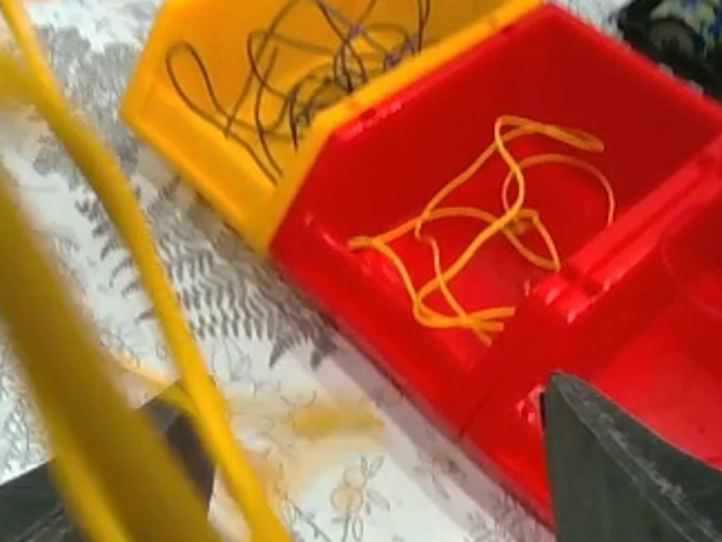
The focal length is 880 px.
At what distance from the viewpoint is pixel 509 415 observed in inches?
12.76

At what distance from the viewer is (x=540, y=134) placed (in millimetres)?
456

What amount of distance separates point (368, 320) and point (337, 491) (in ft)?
0.23

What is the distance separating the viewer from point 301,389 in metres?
0.38

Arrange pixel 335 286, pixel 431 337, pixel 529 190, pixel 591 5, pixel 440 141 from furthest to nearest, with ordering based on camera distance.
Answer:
pixel 591 5 > pixel 529 190 > pixel 440 141 > pixel 335 286 > pixel 431 337

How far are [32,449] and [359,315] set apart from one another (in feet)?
0.48

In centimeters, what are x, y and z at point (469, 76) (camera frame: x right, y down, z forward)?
(5.0, -8.9, 40.2)

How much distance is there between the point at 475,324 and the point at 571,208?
4.24 inches

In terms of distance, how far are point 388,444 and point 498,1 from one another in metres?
0.23

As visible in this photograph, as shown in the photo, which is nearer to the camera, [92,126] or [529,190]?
[529,190]

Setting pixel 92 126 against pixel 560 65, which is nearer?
pixel 560 65

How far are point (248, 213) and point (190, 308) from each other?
5.3cm

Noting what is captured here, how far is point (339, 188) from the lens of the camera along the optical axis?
383mm

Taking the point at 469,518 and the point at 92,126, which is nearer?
the point at 469,518

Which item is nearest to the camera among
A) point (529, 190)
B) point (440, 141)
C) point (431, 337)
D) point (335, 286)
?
point (431, 337)

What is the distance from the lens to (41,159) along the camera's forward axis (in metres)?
0.47

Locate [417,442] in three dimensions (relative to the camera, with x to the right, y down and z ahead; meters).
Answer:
(0.024, 0.072, 0.367)

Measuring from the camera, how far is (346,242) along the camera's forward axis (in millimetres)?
412

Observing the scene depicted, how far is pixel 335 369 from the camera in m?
0.39

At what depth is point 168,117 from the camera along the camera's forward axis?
425 millimetres

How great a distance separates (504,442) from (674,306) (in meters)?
0.13

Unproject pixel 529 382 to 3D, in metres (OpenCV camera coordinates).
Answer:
(0.062, 0.041, 0.321)

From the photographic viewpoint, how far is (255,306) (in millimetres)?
408
